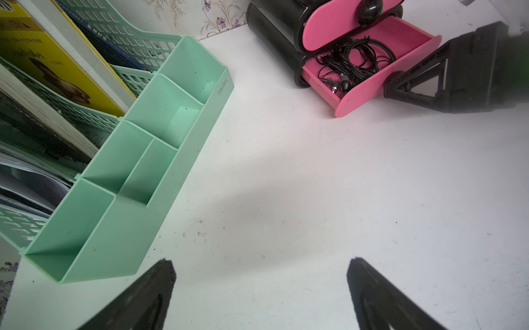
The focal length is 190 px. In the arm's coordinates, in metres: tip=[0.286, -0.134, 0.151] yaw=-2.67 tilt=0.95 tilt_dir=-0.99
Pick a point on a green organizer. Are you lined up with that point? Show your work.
Green organizer: pixel (183, 120)
Spot straight below the gripper: (279, 265)
Gap right in the image ≈ -0.146 m
Gap up in the image ≈ 0.202 m
Image right, in the arm's axes = (cos(yaw), sin(yaw)) = (cos(-2.67), sin(-2.67)) = (-0.891, -0.454)
Image up, in the arm's axes = (-sin(yaw), cos(yaw)) = (0.454, -0.891)
Move = gap right × image right + gap up × image up = -0.146 × (-0.891, -0.454) + 0.202 × (0.454, -0.891) = (0.222, -0.114) m
Goal = tip + move = (0.286, -0.134) + (0.222, -0.114) = (0.508, -0.248) m
Length of the move = √(0.222² + (-0.114)²) = 0.250 m
Lined up (within 0.02 m)? 0.250 ≥ 0.02, so no
